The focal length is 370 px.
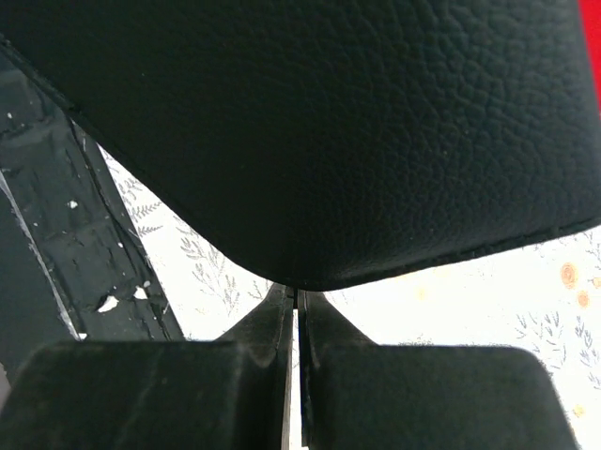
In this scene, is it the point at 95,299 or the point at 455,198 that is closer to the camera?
the point at 455,198

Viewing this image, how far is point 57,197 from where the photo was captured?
1.029 feet

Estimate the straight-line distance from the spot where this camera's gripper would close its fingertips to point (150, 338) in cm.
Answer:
23.5

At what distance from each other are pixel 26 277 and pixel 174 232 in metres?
0.121

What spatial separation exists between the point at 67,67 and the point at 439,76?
7.8 centimetres

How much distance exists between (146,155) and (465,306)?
42.8 centimetres

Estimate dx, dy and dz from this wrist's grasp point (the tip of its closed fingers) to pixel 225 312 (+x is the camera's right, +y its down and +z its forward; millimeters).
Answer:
(-69, 59, 197)

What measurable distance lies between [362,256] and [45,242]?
0.314 meters

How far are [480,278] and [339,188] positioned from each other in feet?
1.380

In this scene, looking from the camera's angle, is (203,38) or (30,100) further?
(30,100)

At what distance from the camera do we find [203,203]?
0.309ft

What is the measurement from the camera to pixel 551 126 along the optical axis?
69 millimetres

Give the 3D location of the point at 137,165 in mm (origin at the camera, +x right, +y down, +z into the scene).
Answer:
(-40, -16, 91)

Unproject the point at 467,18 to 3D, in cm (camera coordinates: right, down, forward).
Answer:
(2.8, -3.6, 6.2)

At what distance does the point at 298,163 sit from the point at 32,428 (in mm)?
65

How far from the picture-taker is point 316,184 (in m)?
0.085

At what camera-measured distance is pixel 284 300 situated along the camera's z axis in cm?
10.7

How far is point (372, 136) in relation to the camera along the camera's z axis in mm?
77

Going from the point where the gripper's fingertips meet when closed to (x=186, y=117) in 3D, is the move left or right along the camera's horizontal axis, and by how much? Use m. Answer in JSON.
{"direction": "left", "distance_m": 0.024}

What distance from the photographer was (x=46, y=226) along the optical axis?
30.9 cm

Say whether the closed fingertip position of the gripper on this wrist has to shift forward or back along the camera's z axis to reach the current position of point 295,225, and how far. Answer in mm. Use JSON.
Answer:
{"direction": "back", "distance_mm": 56}

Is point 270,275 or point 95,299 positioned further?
point 95,299

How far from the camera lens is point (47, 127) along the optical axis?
0.316 m

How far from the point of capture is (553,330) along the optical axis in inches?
18.60

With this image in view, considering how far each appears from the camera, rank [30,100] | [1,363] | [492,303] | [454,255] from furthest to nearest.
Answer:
[492,303] > [30,100] > [1,363] > [454,255]

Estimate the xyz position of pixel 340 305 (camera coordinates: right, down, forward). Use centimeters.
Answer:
(4.1, 7.9, 38.3)

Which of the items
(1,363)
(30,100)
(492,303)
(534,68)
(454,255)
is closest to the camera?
(534,68)
